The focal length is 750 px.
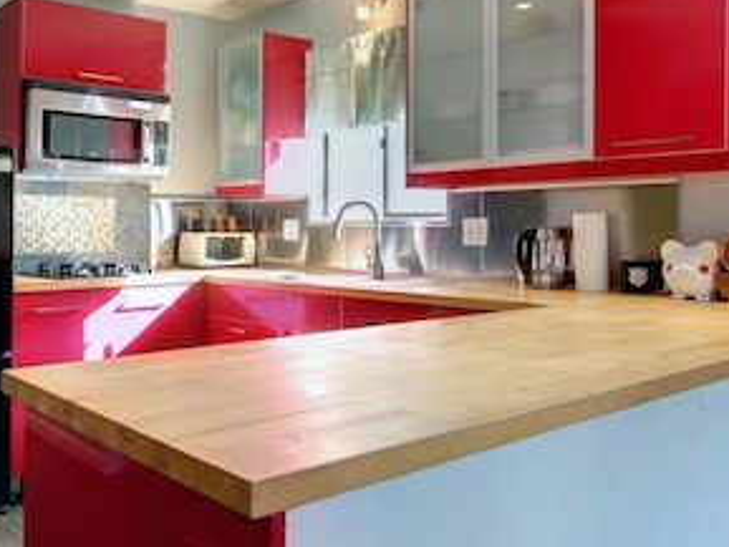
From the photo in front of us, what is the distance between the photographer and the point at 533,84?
9.27 feet

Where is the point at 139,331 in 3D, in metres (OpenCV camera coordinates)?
(-1.01, 0.26, 3.28)

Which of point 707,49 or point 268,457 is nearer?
point 268,457

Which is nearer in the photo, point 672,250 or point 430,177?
point 672,250

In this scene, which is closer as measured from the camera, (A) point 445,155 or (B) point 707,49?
(B) point 707,49

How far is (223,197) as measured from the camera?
14.1 ft

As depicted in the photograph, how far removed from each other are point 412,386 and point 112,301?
232 centimetres

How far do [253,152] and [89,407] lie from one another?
3.14m

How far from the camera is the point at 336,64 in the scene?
377 centimetres

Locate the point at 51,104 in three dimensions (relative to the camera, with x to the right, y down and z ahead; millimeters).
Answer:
(-1417, -769, 3186)

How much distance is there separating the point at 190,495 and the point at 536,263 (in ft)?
7.74

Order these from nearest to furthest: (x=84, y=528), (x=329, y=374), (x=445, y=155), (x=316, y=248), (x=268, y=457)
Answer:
(x=268, y=457), (x=84, y=528), (x=329, y=374), (x=445, y=155), (x=316, y=248)

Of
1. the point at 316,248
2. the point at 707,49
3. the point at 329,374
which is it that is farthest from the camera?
the point at 316,248

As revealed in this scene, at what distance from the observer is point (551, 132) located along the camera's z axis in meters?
2.79

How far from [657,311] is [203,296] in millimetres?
1992

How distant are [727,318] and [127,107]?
102 inches

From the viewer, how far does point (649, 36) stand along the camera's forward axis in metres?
2.52

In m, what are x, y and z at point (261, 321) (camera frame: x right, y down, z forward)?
(-0.46, 0.21, 3.30)

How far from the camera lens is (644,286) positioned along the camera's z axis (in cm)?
278

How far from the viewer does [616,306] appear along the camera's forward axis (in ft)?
7.88

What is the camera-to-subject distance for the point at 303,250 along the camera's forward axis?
408cm

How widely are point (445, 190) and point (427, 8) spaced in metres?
0.77

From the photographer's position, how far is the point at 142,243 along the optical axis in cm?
397
